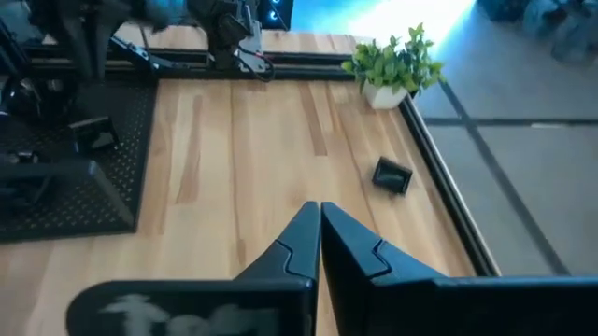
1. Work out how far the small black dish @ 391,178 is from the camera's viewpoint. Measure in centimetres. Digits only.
52.2
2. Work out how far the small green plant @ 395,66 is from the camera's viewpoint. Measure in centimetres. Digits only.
52.9
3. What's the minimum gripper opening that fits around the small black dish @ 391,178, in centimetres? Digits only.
6.0
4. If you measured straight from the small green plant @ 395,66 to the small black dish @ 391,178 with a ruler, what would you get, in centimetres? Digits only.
19.6
